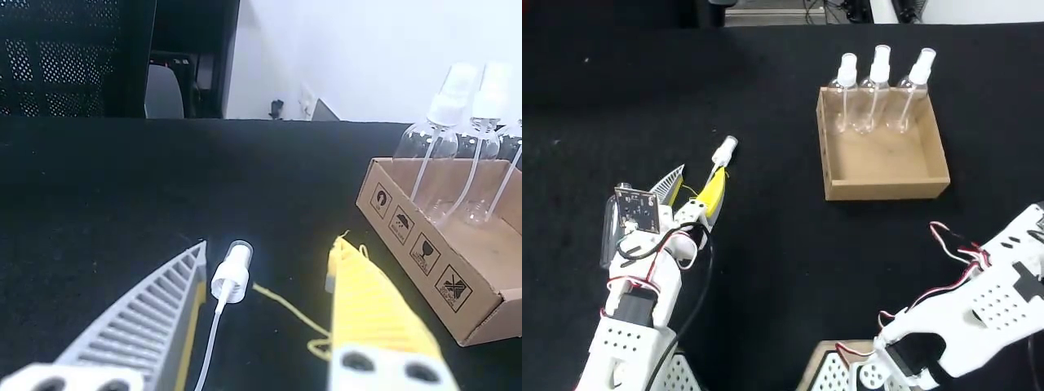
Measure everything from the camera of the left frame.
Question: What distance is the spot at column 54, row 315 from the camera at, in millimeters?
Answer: Roughly 229 mm.

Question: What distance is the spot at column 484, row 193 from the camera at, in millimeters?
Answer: Roughly 370 mm.

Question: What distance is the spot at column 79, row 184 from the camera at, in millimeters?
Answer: Roughly 332 mm.

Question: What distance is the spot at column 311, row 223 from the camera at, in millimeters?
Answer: Roughly 333 mm.

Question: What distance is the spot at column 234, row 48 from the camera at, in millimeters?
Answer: Roughly 1881 mm.

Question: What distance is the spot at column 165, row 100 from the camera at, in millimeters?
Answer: Roughly 734 mm.

